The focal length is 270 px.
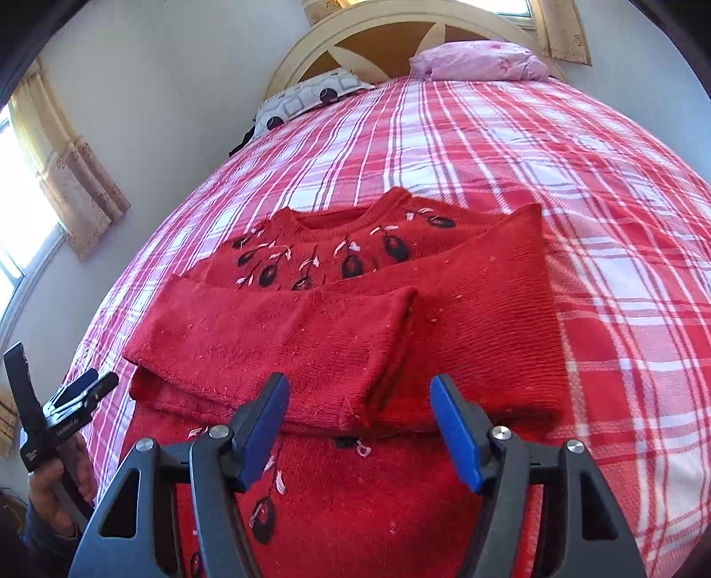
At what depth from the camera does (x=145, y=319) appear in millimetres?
277

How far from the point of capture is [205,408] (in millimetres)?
180

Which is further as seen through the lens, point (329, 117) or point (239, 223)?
point (329, 117)

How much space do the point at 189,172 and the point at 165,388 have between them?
74.32 inches

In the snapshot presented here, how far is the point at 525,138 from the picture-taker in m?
0.30

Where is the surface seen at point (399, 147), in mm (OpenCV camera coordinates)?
(68, -255, 384)

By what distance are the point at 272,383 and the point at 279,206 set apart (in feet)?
1.07

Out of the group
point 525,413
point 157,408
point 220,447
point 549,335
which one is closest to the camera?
point 220,447

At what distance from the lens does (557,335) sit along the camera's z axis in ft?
0.39

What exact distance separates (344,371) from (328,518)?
8.3cm

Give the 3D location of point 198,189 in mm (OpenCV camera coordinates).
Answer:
(-537, -392, 749)

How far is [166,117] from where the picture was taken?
118.4cm

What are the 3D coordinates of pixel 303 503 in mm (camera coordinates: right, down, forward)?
(-29, 105, 115)

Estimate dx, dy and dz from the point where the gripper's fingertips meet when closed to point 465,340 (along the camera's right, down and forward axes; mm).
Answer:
(56, -18, 8)

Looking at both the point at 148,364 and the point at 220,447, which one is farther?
the point at 148,364

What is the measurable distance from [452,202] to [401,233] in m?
0.07

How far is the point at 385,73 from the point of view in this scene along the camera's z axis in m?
1.10

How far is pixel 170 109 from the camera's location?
47.02 inches

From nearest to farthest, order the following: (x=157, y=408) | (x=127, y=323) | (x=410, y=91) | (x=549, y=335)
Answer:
(x=549, y=335), (x=157, y=408), (x=127, y=323), (x=410, y=91)

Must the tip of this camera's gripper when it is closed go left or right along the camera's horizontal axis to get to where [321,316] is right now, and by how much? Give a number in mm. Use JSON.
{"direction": "left", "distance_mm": 26}

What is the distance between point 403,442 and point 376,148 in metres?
0.44

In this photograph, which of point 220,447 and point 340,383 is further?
point 340,383

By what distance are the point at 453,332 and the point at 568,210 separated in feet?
0.62

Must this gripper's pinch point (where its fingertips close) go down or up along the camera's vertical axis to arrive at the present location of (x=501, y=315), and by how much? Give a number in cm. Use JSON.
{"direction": "up", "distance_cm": 3.1}

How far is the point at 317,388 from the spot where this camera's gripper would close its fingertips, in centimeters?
3.6

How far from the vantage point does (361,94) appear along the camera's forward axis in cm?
93.4

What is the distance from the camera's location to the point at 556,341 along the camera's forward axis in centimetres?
11.7
